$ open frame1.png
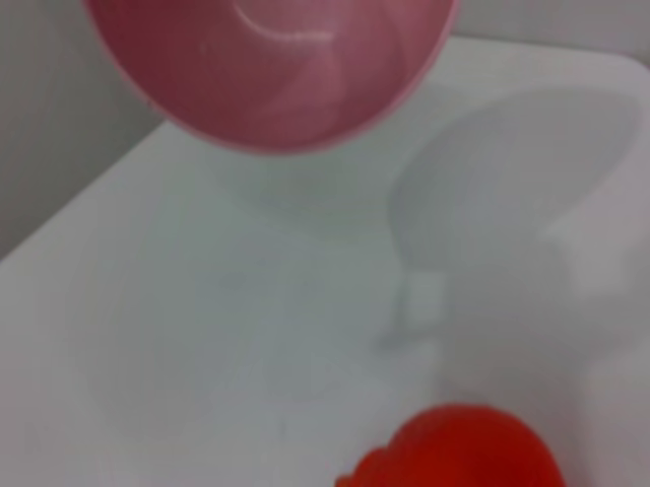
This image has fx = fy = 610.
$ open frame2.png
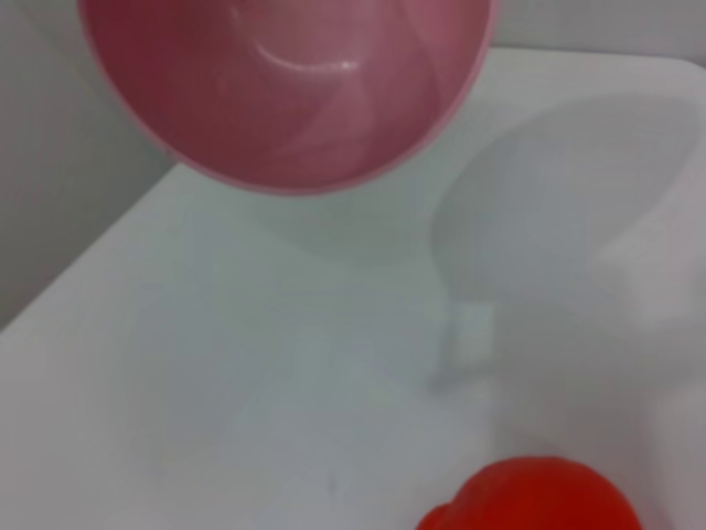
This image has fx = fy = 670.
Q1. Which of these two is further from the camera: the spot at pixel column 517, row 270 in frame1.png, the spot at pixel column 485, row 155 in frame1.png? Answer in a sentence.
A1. The spot at pixel column 485, row 155 in frame1.png is farther.

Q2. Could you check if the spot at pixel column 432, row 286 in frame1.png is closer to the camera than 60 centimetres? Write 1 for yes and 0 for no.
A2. 1

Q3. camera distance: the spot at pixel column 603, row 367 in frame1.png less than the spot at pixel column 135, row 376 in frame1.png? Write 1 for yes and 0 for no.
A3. 1

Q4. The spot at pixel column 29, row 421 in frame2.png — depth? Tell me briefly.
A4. Close to 44.2 centimetres.

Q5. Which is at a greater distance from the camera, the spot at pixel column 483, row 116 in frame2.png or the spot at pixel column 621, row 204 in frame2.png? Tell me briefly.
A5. Farther: the spot at pixel column 483, row 116 in frame2.png

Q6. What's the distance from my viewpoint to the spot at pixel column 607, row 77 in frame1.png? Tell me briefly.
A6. Close to 39.6 centimetres.

